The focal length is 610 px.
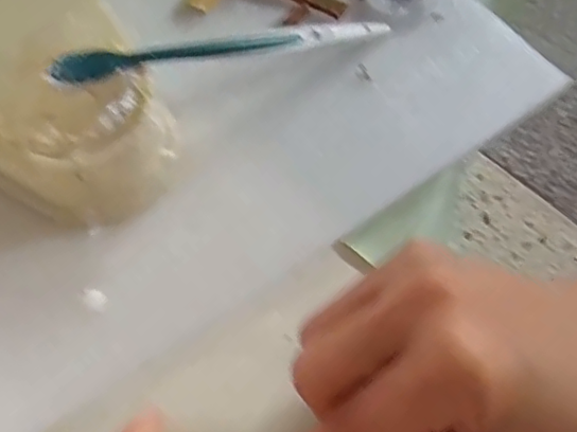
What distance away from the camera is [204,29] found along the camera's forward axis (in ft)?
1.142

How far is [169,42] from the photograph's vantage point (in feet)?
1.106

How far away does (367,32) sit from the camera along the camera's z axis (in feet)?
1.106

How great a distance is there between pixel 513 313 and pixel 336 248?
0.129 meters

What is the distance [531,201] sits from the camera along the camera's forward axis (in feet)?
3.775

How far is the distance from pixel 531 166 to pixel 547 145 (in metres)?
0.065

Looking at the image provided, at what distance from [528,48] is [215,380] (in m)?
0.251

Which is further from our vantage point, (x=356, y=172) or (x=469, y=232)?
(x=469, y=232)

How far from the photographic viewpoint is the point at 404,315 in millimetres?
177

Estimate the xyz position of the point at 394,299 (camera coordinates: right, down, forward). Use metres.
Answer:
(0.031, 0.025, 0.183)

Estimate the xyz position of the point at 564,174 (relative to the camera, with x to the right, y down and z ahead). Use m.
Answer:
(0.534, -0.081, 1.187)

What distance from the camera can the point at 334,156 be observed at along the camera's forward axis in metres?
0.320

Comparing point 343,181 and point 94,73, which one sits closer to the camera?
point 94,73

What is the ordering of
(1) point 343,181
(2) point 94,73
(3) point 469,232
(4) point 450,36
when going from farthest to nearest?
1. (3) point 469,232
2. (4) point 450,36
3. (1) point 343,181
4. (2) point 94,73

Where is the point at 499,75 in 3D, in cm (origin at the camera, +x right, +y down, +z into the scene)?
(11.8, -7.9, 34.5)

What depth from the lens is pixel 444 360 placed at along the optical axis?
16.2cm

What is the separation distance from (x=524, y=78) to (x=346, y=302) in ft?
0.695

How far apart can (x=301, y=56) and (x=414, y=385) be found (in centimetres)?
20.3

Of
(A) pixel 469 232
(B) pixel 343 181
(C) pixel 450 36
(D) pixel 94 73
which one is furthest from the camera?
(A) pixel 469 232

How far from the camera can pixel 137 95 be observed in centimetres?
27.2

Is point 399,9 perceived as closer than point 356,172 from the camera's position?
No

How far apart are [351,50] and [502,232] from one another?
0.874 m

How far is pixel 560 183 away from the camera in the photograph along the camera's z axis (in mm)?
1175
